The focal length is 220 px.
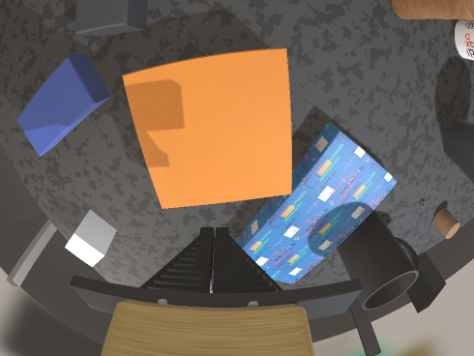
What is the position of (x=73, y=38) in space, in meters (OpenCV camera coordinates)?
(-0.136, -0.116, 0.124)

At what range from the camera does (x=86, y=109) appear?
13.4cm

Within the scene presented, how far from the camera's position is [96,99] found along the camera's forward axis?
0.443 ft

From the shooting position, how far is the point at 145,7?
0.118 m

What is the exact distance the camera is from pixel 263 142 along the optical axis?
0.139 meters

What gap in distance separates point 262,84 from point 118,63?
116mm

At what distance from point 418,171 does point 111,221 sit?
370 mm

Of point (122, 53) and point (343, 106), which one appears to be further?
point (343, 106)

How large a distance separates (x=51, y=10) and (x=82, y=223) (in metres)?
0.216

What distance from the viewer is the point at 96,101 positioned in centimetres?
13.3

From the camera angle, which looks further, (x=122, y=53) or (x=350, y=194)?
(x=350, y=194)

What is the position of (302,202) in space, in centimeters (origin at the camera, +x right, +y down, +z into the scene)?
(5.8, 2.2, 19.1)

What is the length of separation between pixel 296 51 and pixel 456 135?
22.0 cm

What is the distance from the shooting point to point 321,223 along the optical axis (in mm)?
206

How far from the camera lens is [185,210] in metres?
0.219

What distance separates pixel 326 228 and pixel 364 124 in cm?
10.7

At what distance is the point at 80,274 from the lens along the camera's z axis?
1.821 meters

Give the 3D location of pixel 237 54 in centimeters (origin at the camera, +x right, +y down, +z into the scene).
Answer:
(0.1, -6.8, 11.1)

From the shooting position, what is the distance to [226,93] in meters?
0.122

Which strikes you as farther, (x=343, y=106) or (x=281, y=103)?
(x=343, y=106)

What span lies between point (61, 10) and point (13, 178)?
2.041m
